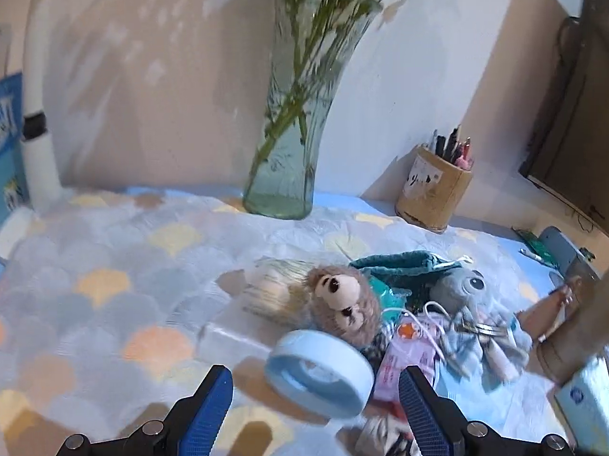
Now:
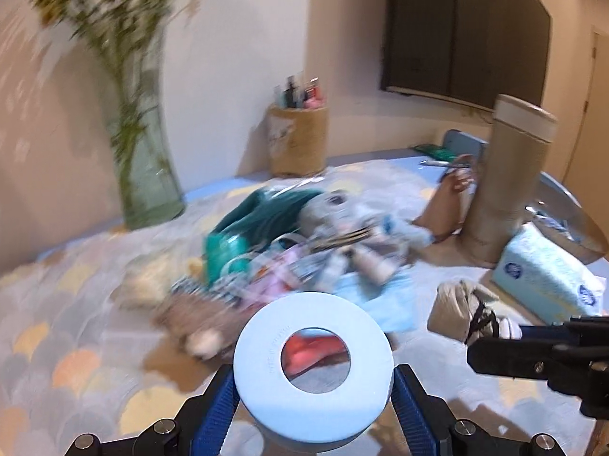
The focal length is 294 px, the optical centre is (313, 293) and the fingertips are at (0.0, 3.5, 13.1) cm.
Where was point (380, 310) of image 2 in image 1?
[489, 404]
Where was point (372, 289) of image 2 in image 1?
[490, 384]
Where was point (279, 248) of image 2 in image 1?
[426, 314]
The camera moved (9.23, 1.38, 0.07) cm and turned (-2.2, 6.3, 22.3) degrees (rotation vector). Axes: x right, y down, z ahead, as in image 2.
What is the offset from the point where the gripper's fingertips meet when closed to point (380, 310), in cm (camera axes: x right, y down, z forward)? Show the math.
Match in image 1: (489, 404)
Lens distortion: too large to triangulate
Depth by eye: about 20.6 cm
Right of the camera = (x - centre x) * depth / focal length = (380 - 313) * 20.6 / 294 = 4.7 cm
Down from the camera = (y - centre y) * depth / focal length = (310 - 293) * 20.6 / 294 = 1.2 cm
Offset = (right, down, depth) - fingertips = (4.7, 1.2, 20.6) - (0.0, 3.5, 13.1) = (4.7, -2.3, 7.5) cm
Is that point where the fingertips would close? no
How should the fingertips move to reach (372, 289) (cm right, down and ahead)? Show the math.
Match in image 1: (490, 384)
Lens distortion: too large to triangulate
Depth by eye: about 21.2 cm
Right of the camera = (x - centre x) * depth / focal length = (372 - 313) * 21.2 / 294 = 4.3 cm
Down from the camera = (y - centre y) * depth / focal length = (289 - 293) * 21.2 / 294 = -0.3 cm
Offset = (right, down, depth) - fingertips = (4.3, -0.3, 21.2) - (0.0, 3.5, 13.1) = (4.3, -3.8, 8.1) cm
Is that point where the fingertips would close? no
